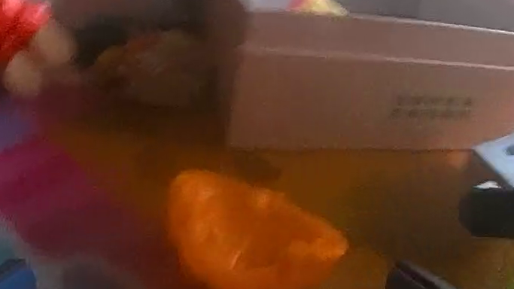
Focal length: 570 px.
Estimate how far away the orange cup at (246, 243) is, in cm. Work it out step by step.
Actual size ≈ 5.8 cm
Endpoints: (166, 215), (331, 273)
Size in pixels = √((331 − 166)² + (273 − 215)²) = 175 px
Depth = focal length × actual size / size in pixels = 570 × 5.8 / 175 = 18.9 cm
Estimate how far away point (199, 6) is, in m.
0.321
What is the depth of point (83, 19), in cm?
33.3
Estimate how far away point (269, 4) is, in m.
0.422
